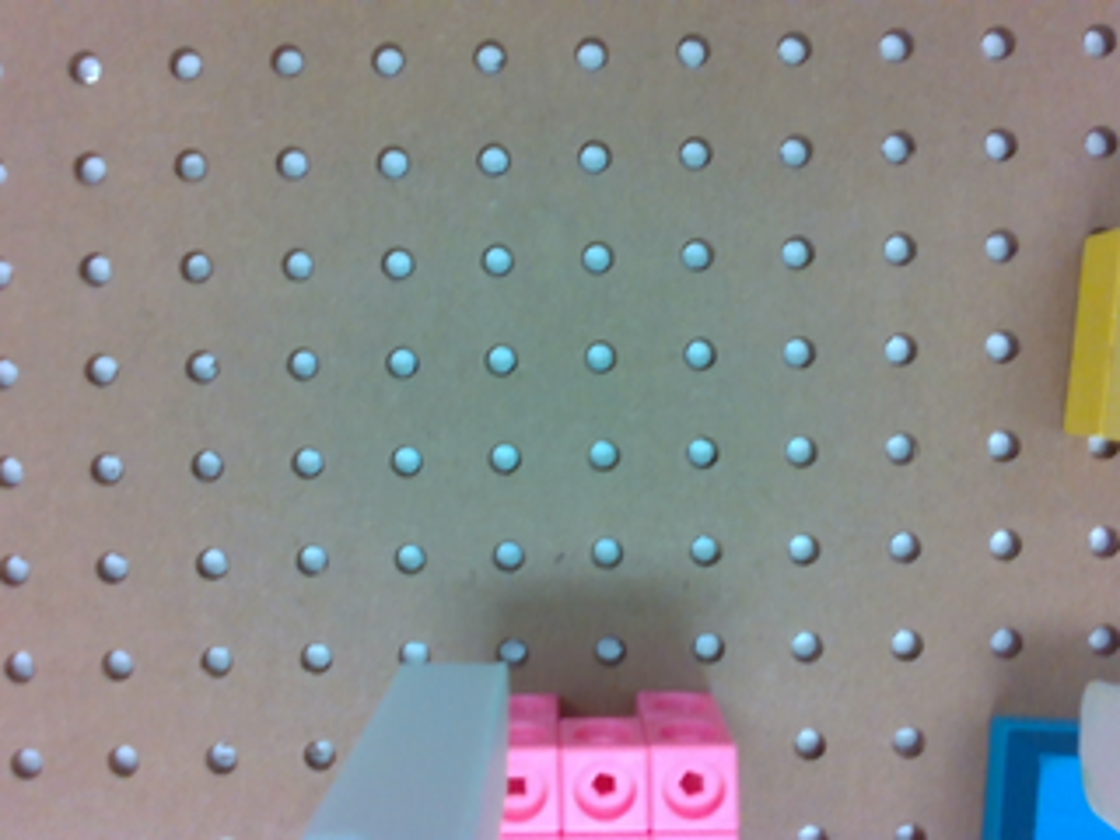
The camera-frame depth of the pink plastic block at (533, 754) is 0.238 meters.
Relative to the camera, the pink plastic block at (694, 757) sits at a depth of 0.238 meters.
